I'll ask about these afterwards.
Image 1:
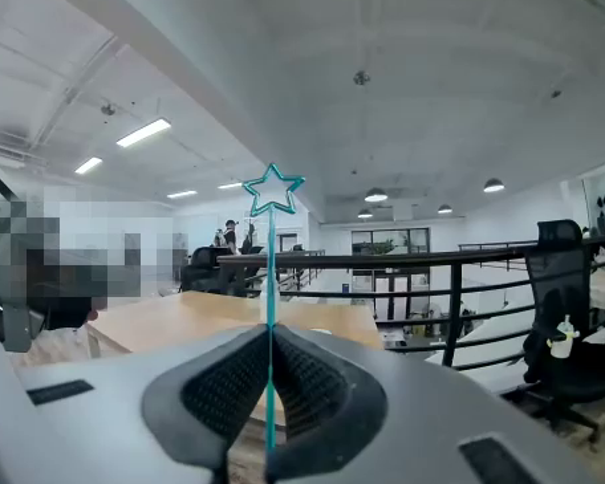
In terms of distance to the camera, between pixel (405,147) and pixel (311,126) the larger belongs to pixel (405,147).
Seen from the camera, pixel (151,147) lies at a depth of 3.54 m.
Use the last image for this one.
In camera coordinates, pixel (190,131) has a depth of 3.30 m.
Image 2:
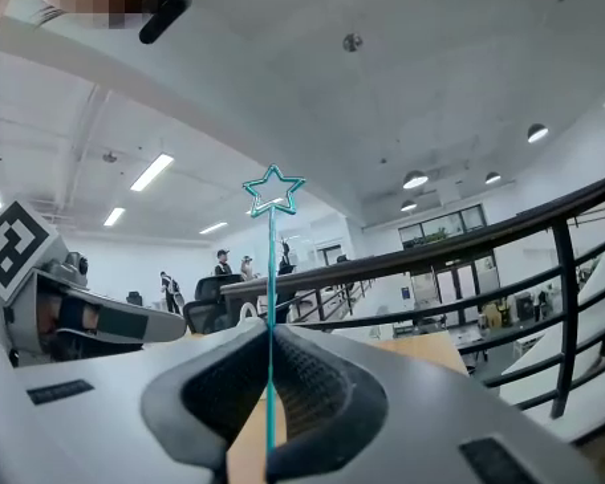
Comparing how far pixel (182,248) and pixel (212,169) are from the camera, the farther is pixel (182,248).
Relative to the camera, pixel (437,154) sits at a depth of 4.85 m.
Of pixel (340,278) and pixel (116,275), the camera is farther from pixel (116,275).
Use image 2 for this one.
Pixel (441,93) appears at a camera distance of 2.82 m.
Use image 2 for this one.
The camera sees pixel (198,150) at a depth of 3.14 m.
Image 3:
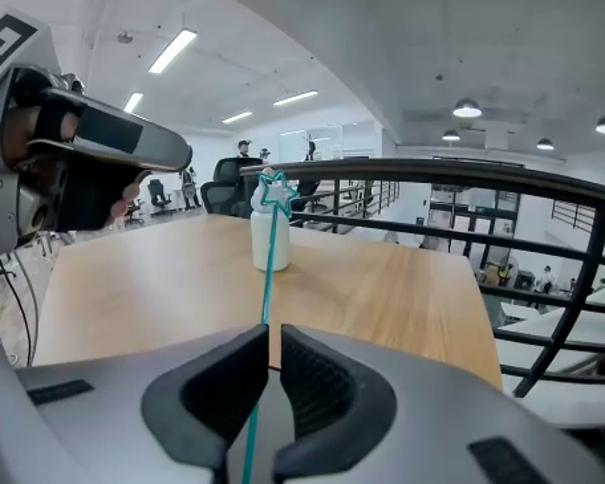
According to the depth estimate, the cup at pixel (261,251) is 0.41 m from the camera.
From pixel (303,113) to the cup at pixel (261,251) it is 5.70 m.
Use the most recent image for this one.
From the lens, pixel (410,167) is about 0.61 m away.
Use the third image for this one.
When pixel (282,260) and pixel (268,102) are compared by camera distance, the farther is pixel (268,102).
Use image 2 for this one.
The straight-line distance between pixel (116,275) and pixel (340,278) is 6.40 m.
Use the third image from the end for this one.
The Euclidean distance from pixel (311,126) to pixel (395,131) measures 1.81 m.
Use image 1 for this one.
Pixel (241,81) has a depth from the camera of 1.39 m.
